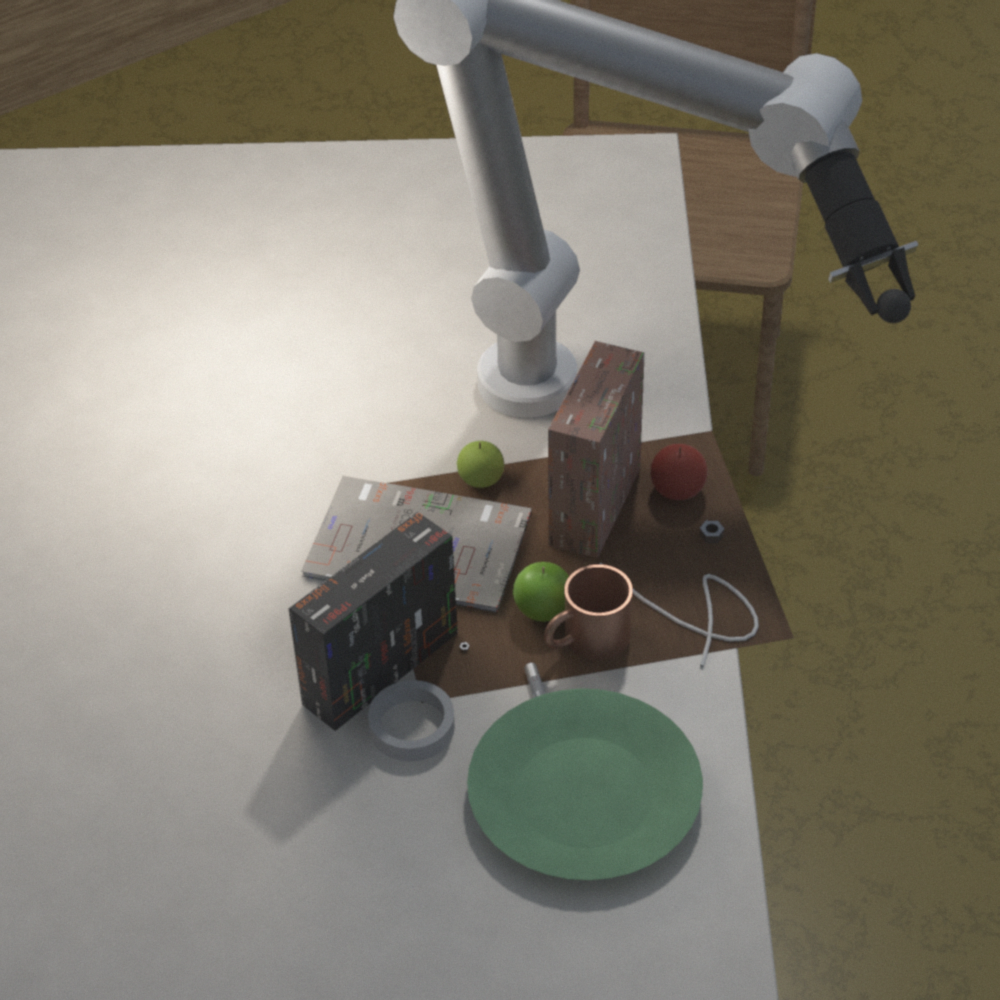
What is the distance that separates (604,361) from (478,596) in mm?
321

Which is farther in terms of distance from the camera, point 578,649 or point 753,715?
point 753,715

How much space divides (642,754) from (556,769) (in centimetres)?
9.9

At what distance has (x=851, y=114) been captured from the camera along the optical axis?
2.50 meters

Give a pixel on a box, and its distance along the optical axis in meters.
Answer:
[374, 620], 2.364 meters

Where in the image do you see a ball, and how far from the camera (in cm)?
(893, 306), 241.7 cm

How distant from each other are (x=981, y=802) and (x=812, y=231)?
4.719 feet

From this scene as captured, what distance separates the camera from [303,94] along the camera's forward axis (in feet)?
15.48

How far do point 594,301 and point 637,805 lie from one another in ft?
2.81

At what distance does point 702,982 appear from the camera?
7.176 ft

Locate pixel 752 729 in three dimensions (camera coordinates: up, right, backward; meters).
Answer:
(-0.375, 0.413, -3.462)

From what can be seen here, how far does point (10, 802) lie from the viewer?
2364 mm

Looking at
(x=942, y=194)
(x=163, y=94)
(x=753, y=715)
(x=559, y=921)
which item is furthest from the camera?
(x=163, y=94)

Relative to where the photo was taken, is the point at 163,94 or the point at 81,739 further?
the point at 163,94

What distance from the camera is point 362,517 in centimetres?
264.4

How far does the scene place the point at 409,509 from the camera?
265.2cm

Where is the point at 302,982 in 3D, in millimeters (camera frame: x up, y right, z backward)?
(-501, -205, -2197)

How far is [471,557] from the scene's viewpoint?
2.59m

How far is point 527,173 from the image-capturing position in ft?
8.45
